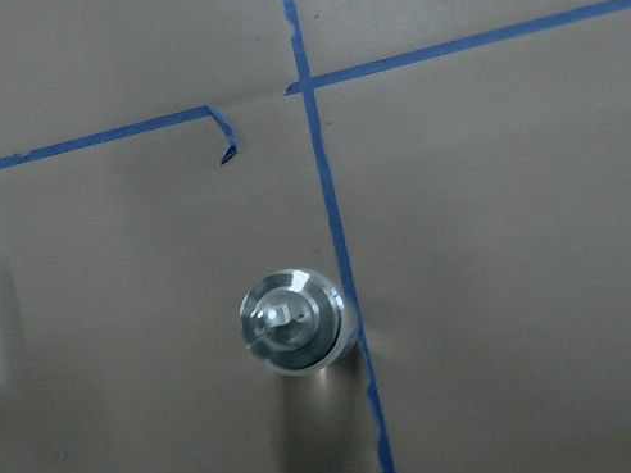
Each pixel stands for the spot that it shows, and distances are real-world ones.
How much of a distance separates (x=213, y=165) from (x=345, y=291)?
15.3 centimetres

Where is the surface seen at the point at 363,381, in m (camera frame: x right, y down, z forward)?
(0.037, 0.111, 0.459)

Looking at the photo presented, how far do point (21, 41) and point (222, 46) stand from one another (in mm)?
195

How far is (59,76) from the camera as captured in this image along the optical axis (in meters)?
0.527

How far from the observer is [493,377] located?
17.65 inches

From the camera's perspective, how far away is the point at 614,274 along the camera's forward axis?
44.9 centimetres

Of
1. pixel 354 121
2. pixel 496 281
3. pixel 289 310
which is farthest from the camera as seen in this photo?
pixel 354 121

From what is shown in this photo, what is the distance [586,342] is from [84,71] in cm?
47.3

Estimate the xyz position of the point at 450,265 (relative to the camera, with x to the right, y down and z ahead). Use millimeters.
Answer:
(104, 23, 463)

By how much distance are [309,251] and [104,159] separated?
20.0cm

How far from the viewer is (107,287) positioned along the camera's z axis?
494 mm

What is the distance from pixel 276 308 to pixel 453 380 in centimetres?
20.8

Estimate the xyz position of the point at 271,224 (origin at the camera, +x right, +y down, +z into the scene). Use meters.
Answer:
(-0.036, -0.009, 0.485)

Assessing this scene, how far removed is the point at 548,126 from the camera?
0.469m

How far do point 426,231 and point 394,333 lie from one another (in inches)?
3.30

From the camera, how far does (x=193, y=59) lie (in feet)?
1.685

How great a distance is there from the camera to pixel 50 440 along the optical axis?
48.2 centimetres

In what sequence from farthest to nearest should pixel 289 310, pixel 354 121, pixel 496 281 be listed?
pixel 354 121 > pixel 496 281 > pixel 289 310

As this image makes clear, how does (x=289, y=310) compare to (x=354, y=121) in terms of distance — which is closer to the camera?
(x=289, y=310)

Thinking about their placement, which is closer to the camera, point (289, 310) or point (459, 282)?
point (289, 310)

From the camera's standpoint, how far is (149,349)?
48.3 centimetres

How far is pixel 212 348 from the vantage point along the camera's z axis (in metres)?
0.477
